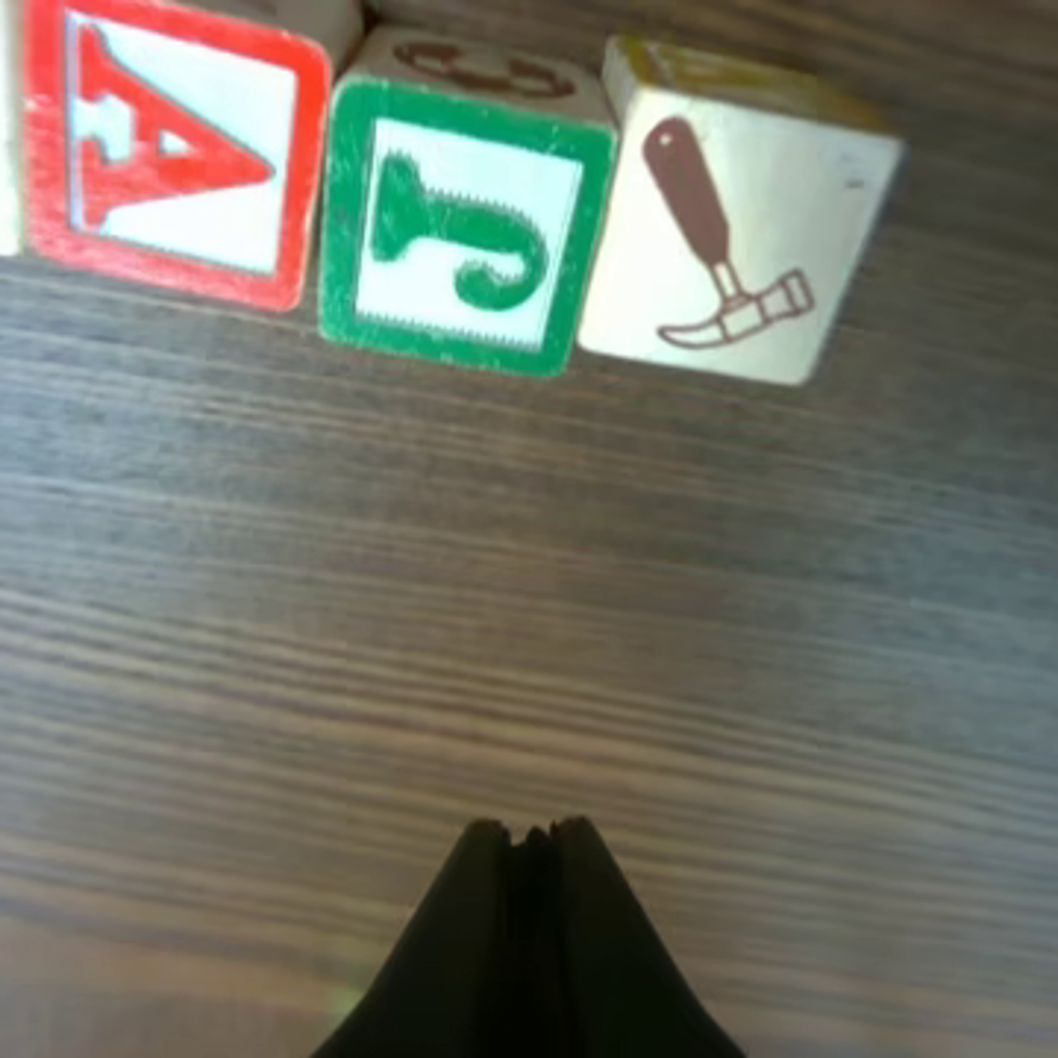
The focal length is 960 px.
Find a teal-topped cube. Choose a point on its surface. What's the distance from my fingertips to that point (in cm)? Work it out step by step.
Where the fingertips would meet: at (526, 870), depth ≈ 9.5 cm
Teal-topped cube: at (471, 133), depth ≈ 9.7 cm
Forward = object depth - fingertip depth = 9.7 - 9.5 = 0.2 cm
Right of the fingertips ≈ -0.6 cm
Down from the fingertips ≈ -7.4 cm
Straight-line distance = √(forward² + right² + down²) = √(0.2² + (-0.6)² + (-7.4)²) = 7.4 cm
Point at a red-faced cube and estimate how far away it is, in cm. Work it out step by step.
Pixel: (177, 92)
Edge pixels: (30, 155), (321, 155)
Size in pixels = 321 - 30 = 291 px
Physical size ≈ 3.0 cm
Distance = focal length · physical size / size in pixels = 960 · 3.0 / 291 = 9.9 cm
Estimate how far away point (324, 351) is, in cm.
14.6
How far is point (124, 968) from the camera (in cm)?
25.8
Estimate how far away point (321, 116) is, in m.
0.096
